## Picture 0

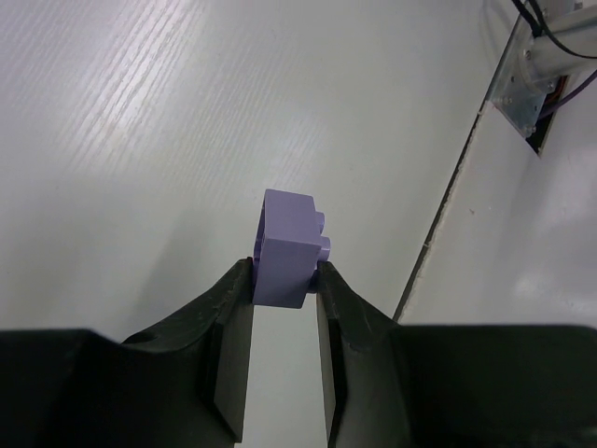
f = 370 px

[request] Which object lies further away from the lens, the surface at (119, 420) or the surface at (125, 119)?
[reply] the surface at (125, 119)
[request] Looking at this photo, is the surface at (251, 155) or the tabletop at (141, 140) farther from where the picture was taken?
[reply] the surface at (251, 155)
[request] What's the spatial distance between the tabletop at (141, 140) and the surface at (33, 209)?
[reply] 77 mm
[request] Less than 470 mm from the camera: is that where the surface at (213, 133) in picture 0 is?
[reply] yes
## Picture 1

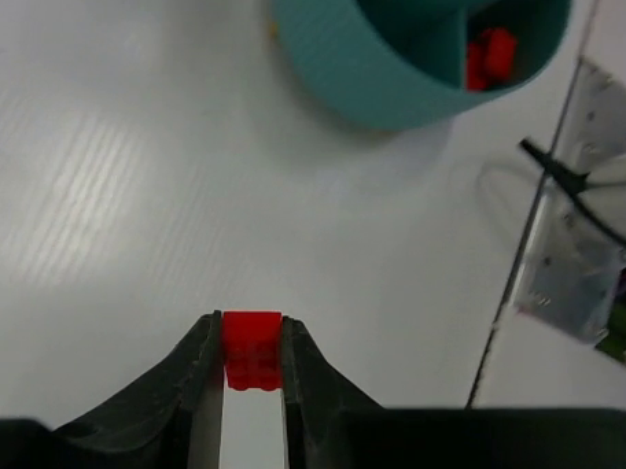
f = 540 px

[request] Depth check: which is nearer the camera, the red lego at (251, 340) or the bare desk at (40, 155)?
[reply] the red lego
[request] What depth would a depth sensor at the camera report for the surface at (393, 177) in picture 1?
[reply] 354 mm
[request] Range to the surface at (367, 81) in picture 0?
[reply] 331 mm
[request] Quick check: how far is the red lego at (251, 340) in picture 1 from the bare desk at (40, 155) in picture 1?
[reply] 191 mm
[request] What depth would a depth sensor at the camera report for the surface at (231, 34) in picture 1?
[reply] 316 mm
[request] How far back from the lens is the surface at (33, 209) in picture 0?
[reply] 220 mm
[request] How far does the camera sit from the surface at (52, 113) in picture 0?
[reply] 219 mm
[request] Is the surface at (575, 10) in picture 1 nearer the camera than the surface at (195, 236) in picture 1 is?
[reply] no
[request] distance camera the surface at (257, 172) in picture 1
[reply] 315 mm
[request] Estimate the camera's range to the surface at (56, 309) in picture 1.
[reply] 263 mm
